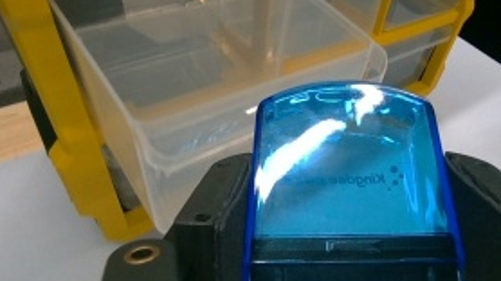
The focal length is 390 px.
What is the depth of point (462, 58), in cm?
57.7
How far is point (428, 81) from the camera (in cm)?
47.5
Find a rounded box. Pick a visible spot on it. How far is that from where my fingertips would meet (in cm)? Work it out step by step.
Where the fingertips would meet: pixel (339, 186), depth ≈ 11.4 cm
Rounded box: pixel (350, 188), depth ≈ 9.1 cm
Ahead = object depth - fingertip depth = 9.1 - 11.4 = -2.3 cm
Right of the fingertips ≈ 0.1 cm
Down from the fingertips ≈ -0.1 cm
Distance = √(ahead² + right² + down²) = √((-2.3)² + 0.1² + (-0.1)²) = 2.3 cm
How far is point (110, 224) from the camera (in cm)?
27.7
